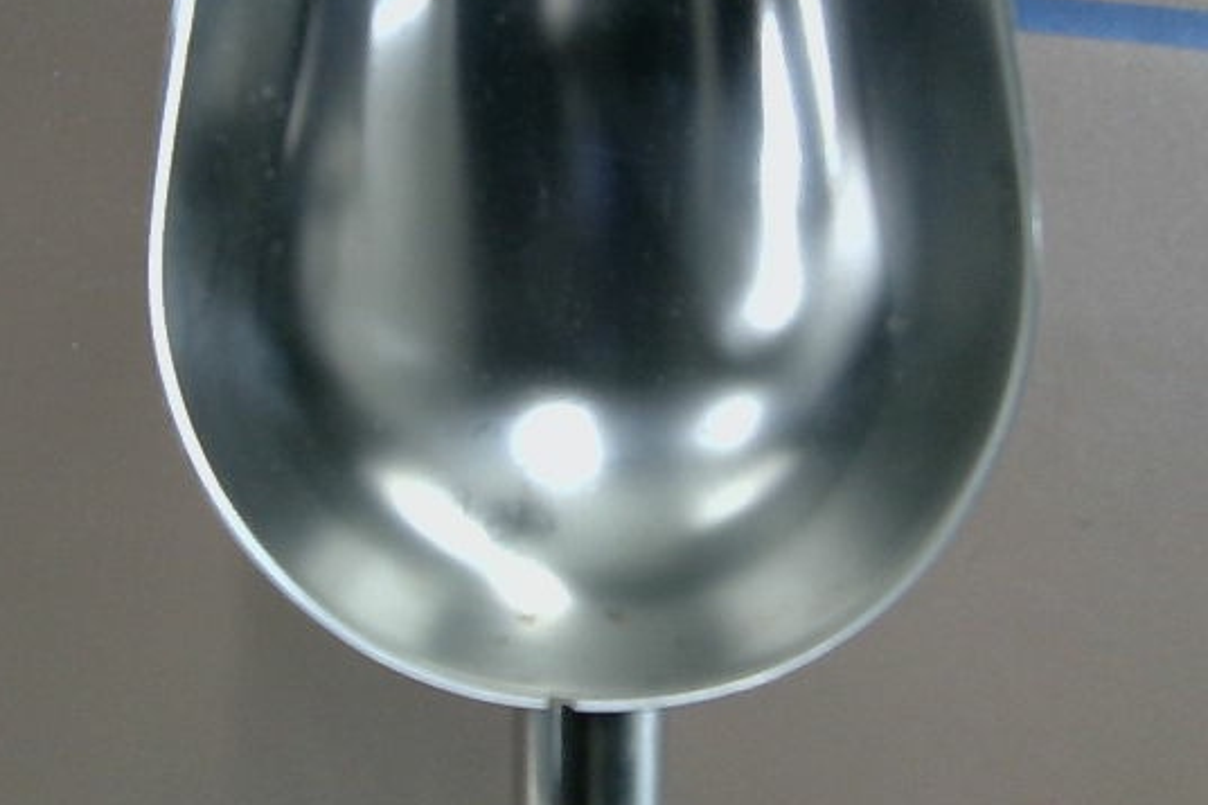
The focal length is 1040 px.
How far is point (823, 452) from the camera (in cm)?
15.1
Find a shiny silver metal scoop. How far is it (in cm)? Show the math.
Position in the image: (523, 199)
Edges: (152, 248), (1031, 248)
Apparent size = 1031 − 152 = 879 px
Real size ≈ 12.8 cm
Distance = focal length × real size / apparent size = 1040 × 12.8 / 879 = 15.1 cm
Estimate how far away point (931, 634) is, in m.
0.296
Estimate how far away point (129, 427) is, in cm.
28.1
